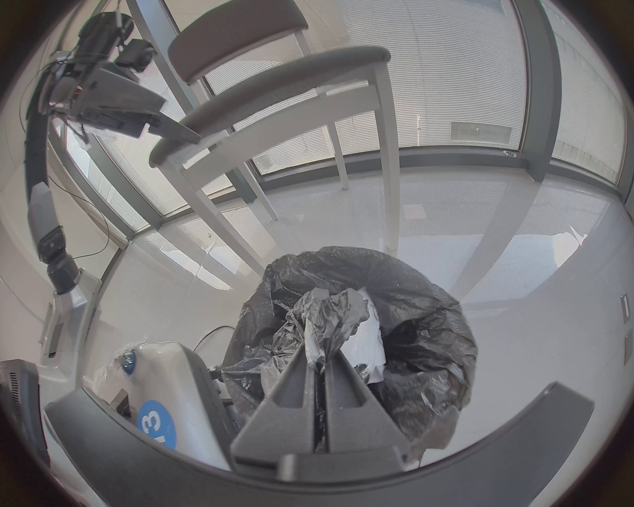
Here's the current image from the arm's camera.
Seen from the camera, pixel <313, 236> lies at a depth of 59.5 cm.
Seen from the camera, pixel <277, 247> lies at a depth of 62.3 cm.
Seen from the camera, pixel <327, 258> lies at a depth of 21.0 cm.
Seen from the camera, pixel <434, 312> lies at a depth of 13.5 cm.
